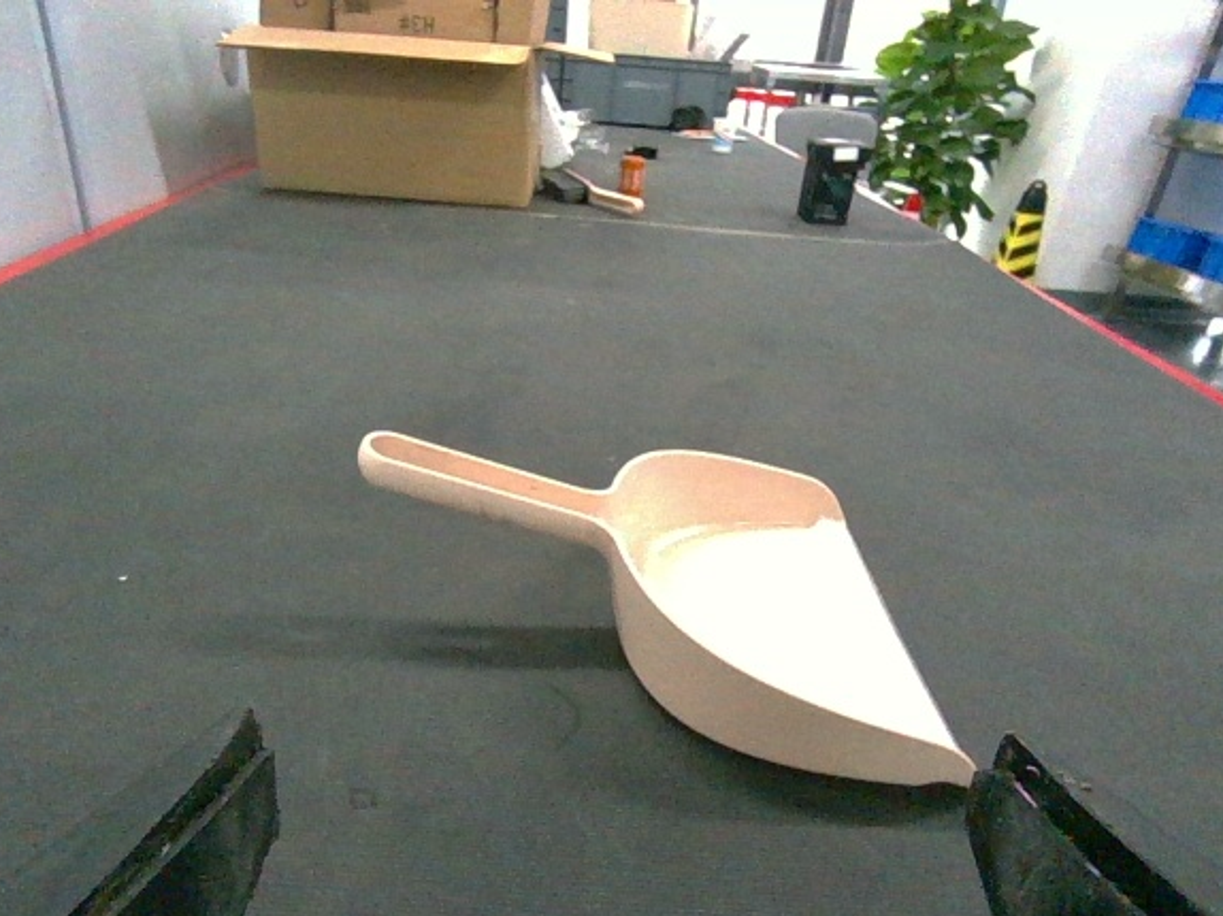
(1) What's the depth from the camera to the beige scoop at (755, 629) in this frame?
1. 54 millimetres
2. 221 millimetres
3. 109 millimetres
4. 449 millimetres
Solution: 4. 449 millimetres
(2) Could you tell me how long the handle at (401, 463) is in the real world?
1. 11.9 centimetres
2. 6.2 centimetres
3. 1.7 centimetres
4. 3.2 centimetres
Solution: 1. 11.9 centimetres
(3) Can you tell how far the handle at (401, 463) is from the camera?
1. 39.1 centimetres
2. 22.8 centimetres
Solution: 1. 39.1 centimetres
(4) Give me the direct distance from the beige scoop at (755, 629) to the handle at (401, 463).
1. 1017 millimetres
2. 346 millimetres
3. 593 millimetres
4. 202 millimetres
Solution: 4. 202 millimetres
